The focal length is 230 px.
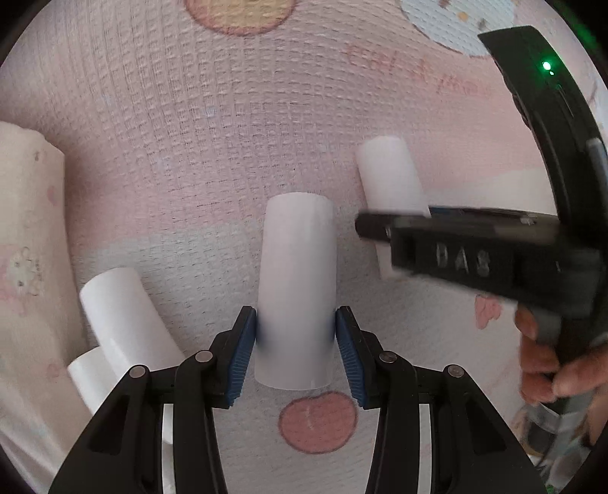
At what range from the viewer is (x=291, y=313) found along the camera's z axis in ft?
0.342

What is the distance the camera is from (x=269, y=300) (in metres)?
0.109

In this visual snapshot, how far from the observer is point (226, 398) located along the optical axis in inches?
2.42

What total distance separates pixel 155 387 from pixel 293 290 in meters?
0.073

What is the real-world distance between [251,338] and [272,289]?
2.5cm

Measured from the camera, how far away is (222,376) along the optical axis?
0.068 metres

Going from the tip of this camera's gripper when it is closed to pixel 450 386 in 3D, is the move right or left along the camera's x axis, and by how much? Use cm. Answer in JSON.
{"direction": "right", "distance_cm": 4.9}

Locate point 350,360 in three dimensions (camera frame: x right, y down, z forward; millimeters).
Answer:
(19, 42, 84)

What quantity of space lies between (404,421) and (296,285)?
0.243 ft

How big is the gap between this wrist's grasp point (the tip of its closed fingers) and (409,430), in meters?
0.092

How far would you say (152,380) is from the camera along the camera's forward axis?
0.063 metres

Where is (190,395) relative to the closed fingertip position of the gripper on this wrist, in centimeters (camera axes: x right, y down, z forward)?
(-3.3, 0.7, -7.5)

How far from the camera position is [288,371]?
98 mm

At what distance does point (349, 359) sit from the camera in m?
0.087

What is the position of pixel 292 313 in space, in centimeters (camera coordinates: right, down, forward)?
(-0.4, 2.7, 10.4)

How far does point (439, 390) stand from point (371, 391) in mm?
26

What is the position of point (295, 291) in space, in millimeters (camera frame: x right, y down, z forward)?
(-3, 17, 106)

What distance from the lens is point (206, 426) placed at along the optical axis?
0.047m

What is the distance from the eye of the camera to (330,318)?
111 mm
